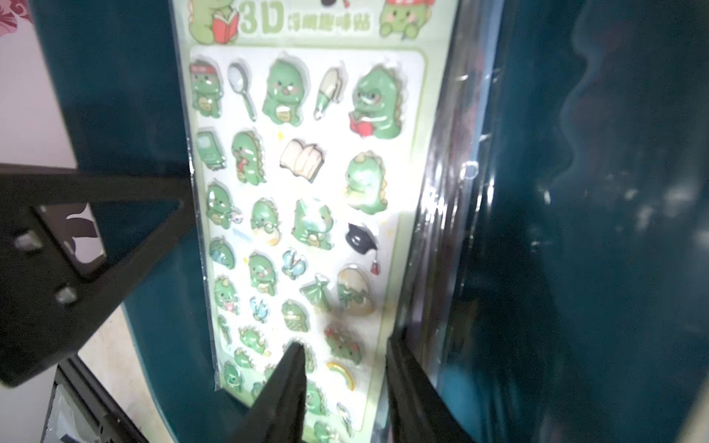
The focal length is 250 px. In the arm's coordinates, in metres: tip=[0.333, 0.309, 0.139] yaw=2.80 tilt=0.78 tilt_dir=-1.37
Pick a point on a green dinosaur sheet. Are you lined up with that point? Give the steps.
Green dinosaur sheet: pixel (298, 173)
Going straight down, the gripper lands at: (364, 347)
Gap right in the picture ≈ -0.014 m
Gap up in the picture ≈ 0.066 m
Picture right, in the arm's axes = (cos(yaw), sin(yaw)) = (cos(2.80), sin(2.80)) = (-0.942, 0.335)
Picture up, in the arm's axes = (-sin(yaw), cos(yaw)) = (-0.335, -0.942)
Move = gap right × picture right + gap up × picture up = -0.014 × (-0.942, 0.335) + 0.066 × (-0.335, -0.942) = (-0.009, -0.067) m
Goal = tip + move = (0.333, 0.309) + (-0.009, -0.067) = (0.324, 0.242) m
Distance to move = √((-0.009)² + (-0.067)²) = 0.068 m
Lined up (within 0.02 m)? 0.068 ≥ 0.02, so no
